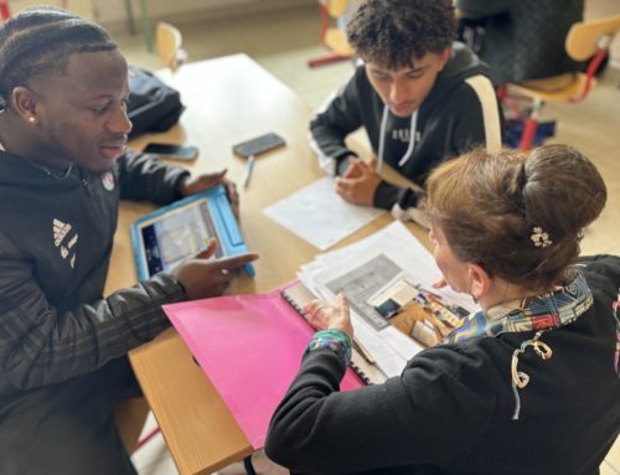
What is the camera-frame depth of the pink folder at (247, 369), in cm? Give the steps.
Opposite edges: (167, 305), (260, 448)
Physical size across the line of sight ≈ 29.5 cm
Size in the image = √((260 − 167)² + (448 − 305)²) = 171 px
Focal length ≈ 530 px
Distance from the camera = focal length × physical size ÷ size in the image = 530 × 29.5 ÷ 171 = 91.4 cm
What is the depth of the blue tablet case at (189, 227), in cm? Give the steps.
Opposite edges: (132, 246), (237, 219)
Physical size across the line of sight ≈ 25.1 cm
Size in the image = √((237 − 132)² + (246 − 219)²) = 108 px
Distance from the camera = focal length × physical size ÷ size in the image = 530 × 25.1 ÷ 108 = 123.2 cm
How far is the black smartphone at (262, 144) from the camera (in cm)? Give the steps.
Opposite edges: (234, 154), (282, 137)
Physical size across the line of sight ≈ 14.7 cm
Size in the image = √((282 − 234)² + (154 − 137)²) = 51 px
Distance from the camera = focal length × physical size ÷ size in the image = 530 × 14.7 ÷ 51 = 152.8 cm
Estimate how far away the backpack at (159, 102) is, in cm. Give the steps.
Opposite edges: (132, 65), (132, 138)
Physical size across the line of sight ≈ 21.9 cm
Size in the image = 138 − 65 = 73 px
Distance from the camera = focal length × physical size ÷ size in the image = 530 × 21.9 ÷ 73 = 159.0 cm
